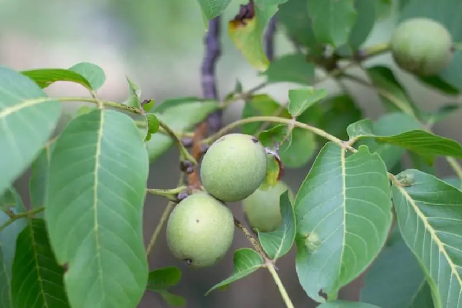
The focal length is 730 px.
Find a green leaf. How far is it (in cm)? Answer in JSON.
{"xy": [340, 218], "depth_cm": 42.3}
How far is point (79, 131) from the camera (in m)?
0.391
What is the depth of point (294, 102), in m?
0.496
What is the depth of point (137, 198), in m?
0.381
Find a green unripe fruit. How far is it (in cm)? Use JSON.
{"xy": [200, 230], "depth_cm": 45.0}
